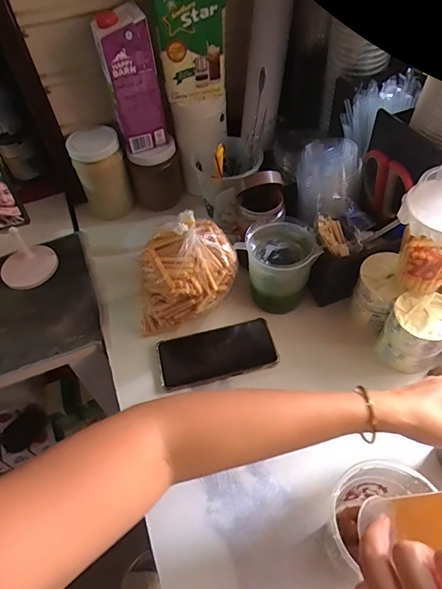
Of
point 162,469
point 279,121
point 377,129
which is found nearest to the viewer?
point 162,469

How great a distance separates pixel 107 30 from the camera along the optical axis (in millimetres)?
562

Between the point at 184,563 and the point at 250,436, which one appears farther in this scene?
the point at 184,563

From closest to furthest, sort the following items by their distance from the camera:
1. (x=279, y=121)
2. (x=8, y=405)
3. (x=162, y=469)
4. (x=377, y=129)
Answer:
1. (x=162, y=469)
2. (x=377, y=129)
3. (x=279, y=121)
4. (x=8, y=405)

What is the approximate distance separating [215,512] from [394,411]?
0.246m

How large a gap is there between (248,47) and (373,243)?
395mm

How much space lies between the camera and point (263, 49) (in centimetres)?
64.5

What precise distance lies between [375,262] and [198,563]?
428 millimetres

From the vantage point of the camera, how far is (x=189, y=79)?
0.642 metres

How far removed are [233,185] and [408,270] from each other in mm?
286

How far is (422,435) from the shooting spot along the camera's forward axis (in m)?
0.362

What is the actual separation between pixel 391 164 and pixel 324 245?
0.443ft

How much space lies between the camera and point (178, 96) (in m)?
0.658

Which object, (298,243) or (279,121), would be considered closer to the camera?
(298,243)

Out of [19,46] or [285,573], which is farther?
[19,46]

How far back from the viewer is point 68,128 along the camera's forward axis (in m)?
0.719

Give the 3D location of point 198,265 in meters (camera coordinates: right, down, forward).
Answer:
(-0.029, -0.039, 0.535)

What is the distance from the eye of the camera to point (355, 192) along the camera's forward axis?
24.04 inches

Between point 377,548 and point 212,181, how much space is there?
53.9 cm

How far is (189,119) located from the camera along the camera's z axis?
0.690m

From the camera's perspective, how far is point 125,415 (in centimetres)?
30.2

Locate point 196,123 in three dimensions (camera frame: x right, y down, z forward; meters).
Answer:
(-0.042, -0.294, 0.696)

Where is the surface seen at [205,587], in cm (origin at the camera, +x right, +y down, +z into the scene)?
(-1.6, 30.7, 43.0)
